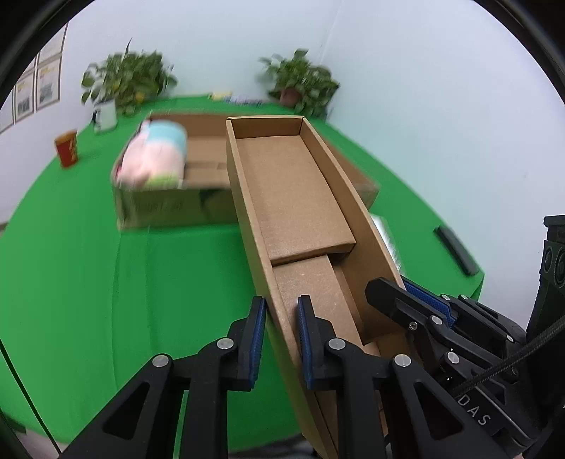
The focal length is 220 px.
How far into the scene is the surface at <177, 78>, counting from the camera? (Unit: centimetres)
around 82.3cm

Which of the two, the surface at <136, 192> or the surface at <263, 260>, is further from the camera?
the surface at <136, 192>

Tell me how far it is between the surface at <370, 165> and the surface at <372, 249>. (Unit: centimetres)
around 65.5cm

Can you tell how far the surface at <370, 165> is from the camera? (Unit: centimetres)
around 68.1cm

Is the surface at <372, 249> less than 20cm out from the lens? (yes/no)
yes

